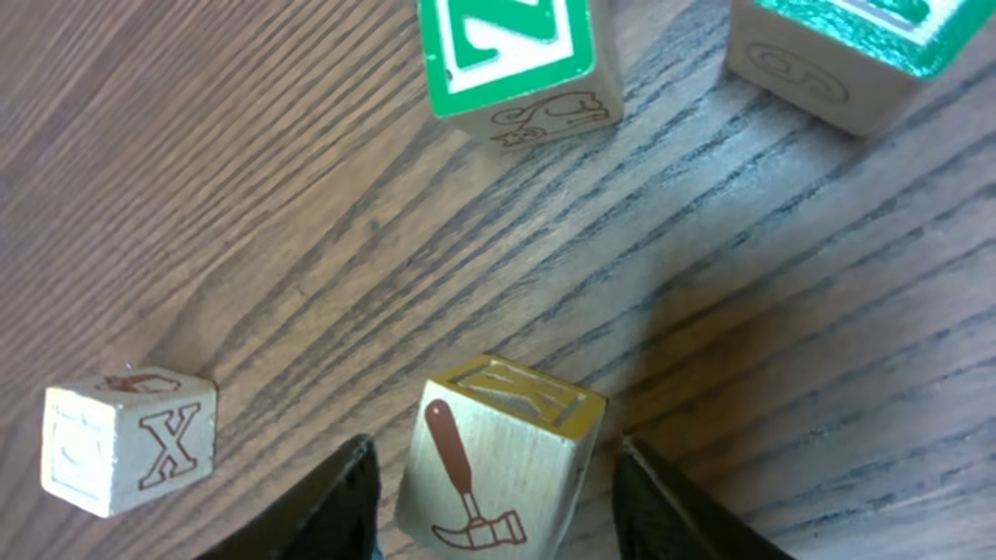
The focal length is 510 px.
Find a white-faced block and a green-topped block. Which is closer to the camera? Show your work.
White-faced block: pixel (129, 420), depth ≈ 13.1 cm
Green-topped block: pixel (520, 55), depth ≈ 8.3 cm
Comparison: 8.3 < 13.1
Answer: green-topped block
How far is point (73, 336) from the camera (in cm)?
18.4
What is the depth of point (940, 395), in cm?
8.7
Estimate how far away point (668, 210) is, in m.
0.10
